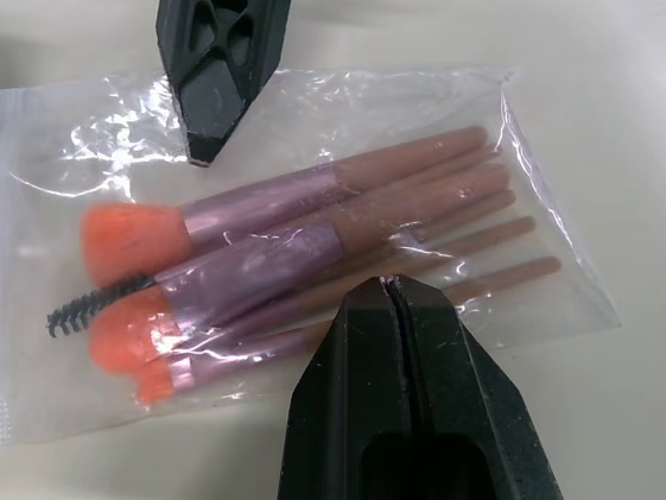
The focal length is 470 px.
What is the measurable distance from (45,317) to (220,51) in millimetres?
73

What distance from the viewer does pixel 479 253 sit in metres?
0.110

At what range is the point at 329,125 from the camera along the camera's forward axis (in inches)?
5.28

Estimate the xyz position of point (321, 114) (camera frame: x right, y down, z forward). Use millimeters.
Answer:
(-3, -39, 135)

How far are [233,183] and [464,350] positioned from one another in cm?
8.1

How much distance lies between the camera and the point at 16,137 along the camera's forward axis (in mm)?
128

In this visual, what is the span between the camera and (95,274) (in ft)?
0.347

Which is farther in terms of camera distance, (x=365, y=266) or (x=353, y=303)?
(x=365, y=266)

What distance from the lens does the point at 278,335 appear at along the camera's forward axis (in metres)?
0.099

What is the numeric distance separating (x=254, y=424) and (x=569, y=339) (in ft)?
0.235

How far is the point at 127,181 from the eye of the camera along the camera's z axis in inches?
4.81

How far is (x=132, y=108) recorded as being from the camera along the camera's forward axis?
0.132m

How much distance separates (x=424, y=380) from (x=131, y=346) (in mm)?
64

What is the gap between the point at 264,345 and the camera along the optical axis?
97mm

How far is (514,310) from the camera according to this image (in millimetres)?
104

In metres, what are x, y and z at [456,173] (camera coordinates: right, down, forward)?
(0.032, -0.020, 0.119)

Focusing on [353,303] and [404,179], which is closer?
[353,303]

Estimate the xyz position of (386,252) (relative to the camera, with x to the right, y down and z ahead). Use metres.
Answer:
(0.012, 0.000, 0.107)

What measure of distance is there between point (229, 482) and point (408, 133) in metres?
0.100

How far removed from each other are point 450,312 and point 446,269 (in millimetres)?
35

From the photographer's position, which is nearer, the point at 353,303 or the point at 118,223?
the point at 353,303
